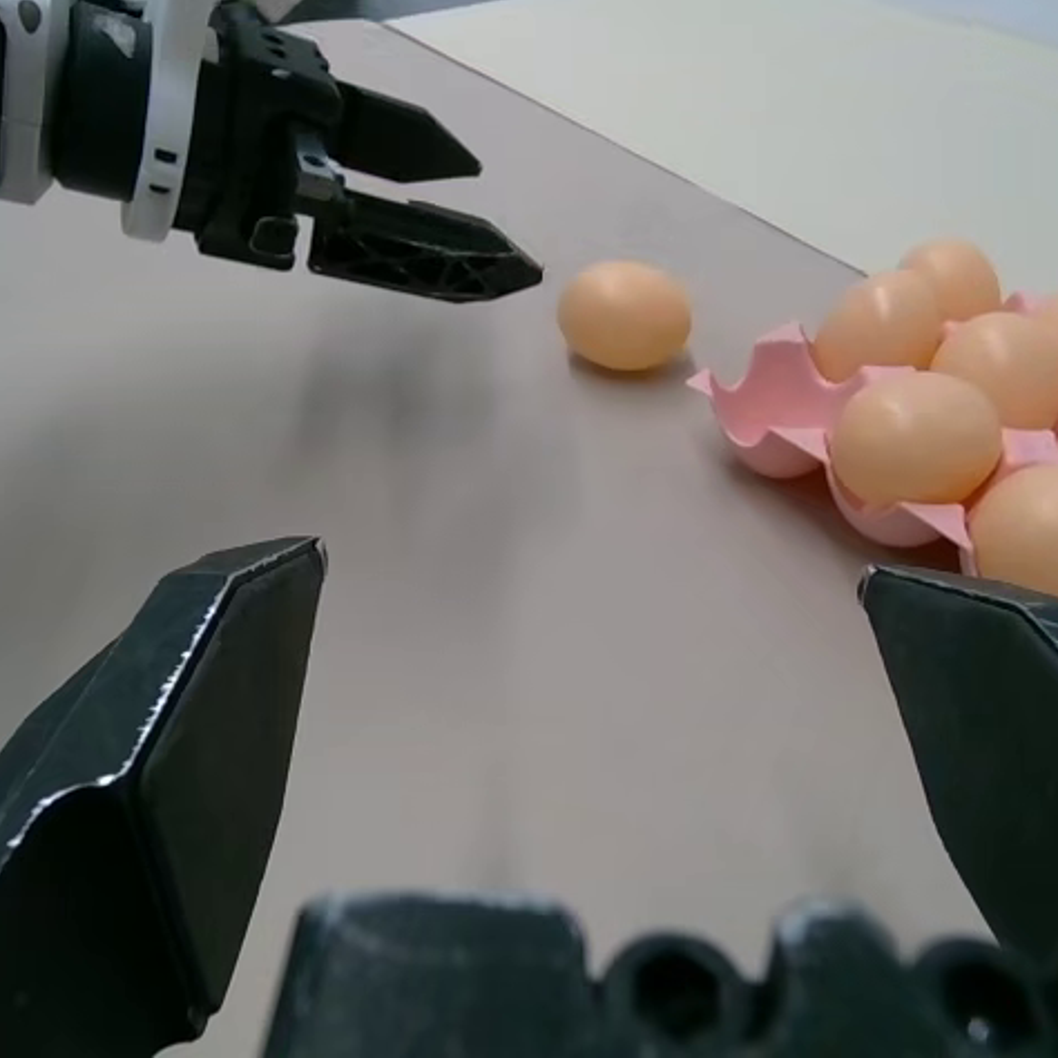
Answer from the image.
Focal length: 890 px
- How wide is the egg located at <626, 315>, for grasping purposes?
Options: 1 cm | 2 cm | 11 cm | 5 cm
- 5 cm
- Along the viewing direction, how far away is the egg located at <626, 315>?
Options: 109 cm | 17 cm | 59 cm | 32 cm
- 32 cm
